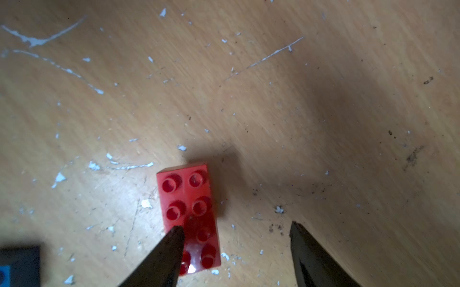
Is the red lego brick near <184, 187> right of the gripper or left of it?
left
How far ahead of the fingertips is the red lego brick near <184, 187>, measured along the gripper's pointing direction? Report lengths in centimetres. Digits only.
1.5
